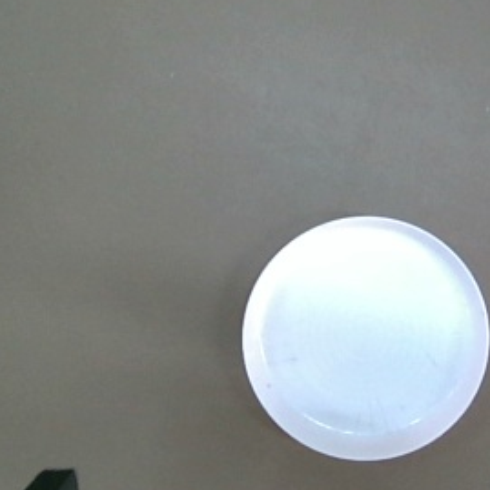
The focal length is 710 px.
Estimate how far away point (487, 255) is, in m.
0.543
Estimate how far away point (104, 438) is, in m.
0.552
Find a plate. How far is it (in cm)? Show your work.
Pixel: (367, 334)
Edge pixels: (243, 338), (489, 338)
Span in the image = 489 - 243 = 246 px
Physical span ≈ 18.5 cm
Depth = focal length * physical span / span in the image = 710 * 18.5 / 246 = 53.4 cm
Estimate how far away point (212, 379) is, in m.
0.549
